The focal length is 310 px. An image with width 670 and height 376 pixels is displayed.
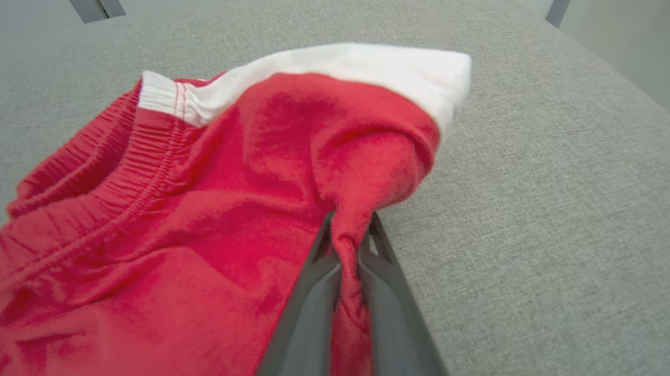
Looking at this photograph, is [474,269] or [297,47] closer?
[474,269]

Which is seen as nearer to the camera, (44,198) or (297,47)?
(44,198)

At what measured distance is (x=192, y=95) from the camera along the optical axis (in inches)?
5.19

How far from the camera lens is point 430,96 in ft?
0.328

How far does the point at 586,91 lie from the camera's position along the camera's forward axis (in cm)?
20.8

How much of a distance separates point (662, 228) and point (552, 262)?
0.226ft

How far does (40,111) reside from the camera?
0.191 meters

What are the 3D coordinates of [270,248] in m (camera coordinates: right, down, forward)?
(-0.026, 0.025, 0.125)

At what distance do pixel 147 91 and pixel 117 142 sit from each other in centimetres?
2.6

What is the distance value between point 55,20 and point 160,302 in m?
0.665

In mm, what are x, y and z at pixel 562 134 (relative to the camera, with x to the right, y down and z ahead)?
(138, -33, 181)

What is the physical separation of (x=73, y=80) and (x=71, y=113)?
0.040 meters

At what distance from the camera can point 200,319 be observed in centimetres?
11.3

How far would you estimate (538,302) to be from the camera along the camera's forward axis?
12.5 cm

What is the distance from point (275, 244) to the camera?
0.409 ft

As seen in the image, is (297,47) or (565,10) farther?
(565,10)

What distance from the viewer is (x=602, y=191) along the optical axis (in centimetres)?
15.7
